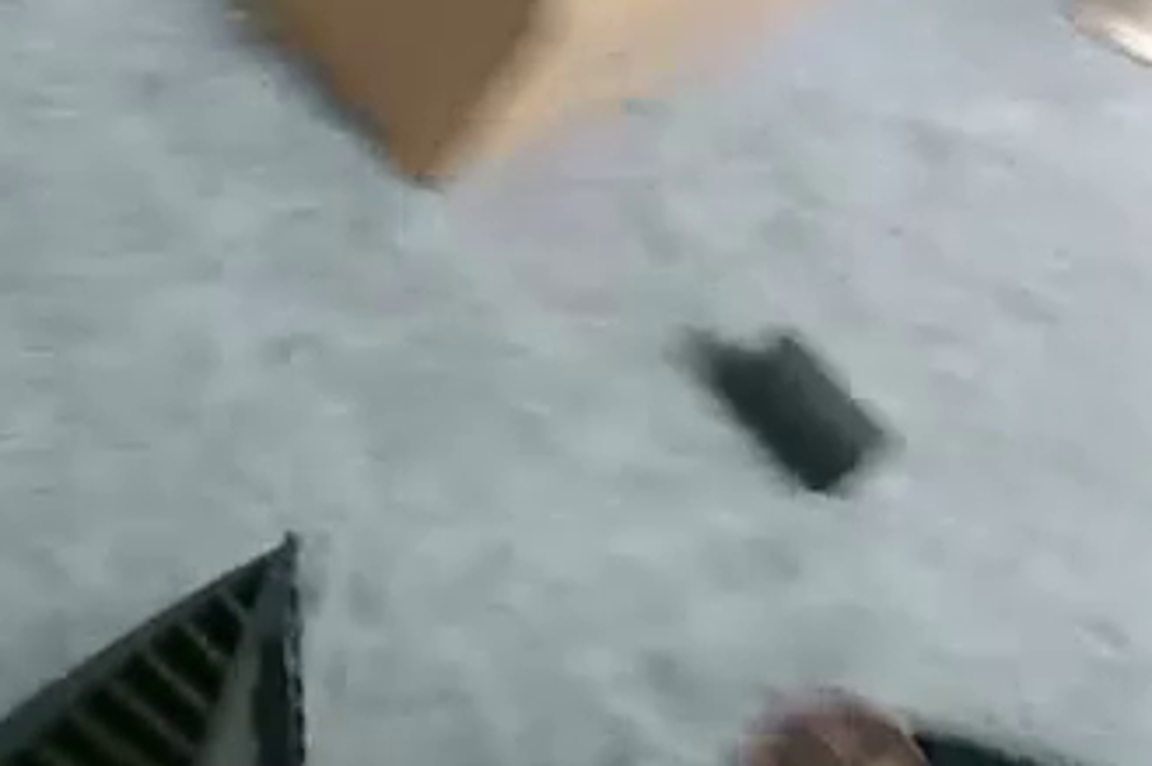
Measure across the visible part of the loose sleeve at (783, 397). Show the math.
Physical size ~ 2.1 cm
Edge pixels: (747, 431), (824, 360)
Apparent size = sqrt((824 - 747)**2 + (431 - 360)**2) = 105 px
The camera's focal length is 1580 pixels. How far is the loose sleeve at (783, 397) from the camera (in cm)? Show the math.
Depth = focal length * physical size / apparent size = 1580 * 2.1 / 105 = 31.6 cm
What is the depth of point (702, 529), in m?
0.30
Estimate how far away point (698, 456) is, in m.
0.32
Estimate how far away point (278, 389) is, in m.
0.28
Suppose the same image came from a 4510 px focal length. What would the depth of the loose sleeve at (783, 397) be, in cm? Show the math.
Depth = focal length * physical size / apparent size = 4510 * 2.1 / 105 = 90.2 cm
